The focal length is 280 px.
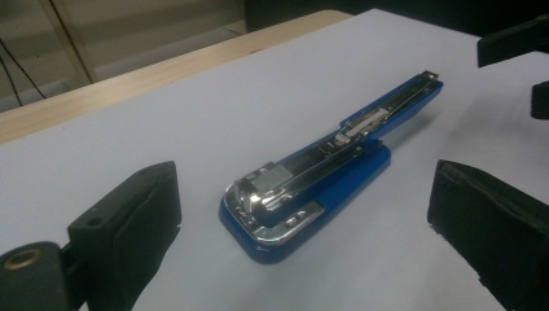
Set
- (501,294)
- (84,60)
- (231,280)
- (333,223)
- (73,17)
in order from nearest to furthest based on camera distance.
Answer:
(501,294), (231,280), (333,223), (73,17), (84,60)

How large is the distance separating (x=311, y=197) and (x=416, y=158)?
10.5cm

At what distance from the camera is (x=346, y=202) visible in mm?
192

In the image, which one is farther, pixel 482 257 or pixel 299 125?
pixel 299 125

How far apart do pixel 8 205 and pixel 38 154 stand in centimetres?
5.0

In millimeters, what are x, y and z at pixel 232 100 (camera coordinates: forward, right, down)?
(285, -43, -56)

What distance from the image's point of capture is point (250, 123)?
0.258 meters

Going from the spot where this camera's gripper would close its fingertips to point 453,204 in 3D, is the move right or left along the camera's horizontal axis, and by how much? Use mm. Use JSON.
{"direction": "right", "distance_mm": 42}

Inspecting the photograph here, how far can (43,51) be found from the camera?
1.057 m

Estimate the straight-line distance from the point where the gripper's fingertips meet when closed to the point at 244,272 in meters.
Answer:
0.079

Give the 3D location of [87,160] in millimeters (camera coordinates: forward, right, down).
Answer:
(222, -149, 3)

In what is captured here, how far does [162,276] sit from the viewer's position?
0.157m

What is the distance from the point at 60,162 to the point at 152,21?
1313mm

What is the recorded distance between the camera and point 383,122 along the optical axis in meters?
0.210

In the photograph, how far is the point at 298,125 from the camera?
0.257 m

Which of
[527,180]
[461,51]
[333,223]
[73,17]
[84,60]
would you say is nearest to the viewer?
[333,223]

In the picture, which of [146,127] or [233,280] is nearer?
[233,280]

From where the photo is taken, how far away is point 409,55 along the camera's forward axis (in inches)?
14.30

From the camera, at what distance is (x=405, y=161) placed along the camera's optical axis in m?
0.224

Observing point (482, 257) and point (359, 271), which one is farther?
point (359, 271)

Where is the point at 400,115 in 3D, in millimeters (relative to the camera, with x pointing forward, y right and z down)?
(218, 98, -31)

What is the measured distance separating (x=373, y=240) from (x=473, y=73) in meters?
0.278

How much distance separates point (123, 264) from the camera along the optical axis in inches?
2.48

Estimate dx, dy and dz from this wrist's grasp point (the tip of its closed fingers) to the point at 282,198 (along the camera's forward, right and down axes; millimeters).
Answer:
(52, -5, 18)

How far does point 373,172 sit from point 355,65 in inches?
7.30

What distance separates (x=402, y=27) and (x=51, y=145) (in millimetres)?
472

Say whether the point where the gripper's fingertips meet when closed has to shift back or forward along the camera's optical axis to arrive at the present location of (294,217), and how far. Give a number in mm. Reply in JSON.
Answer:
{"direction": "forward", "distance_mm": 55}
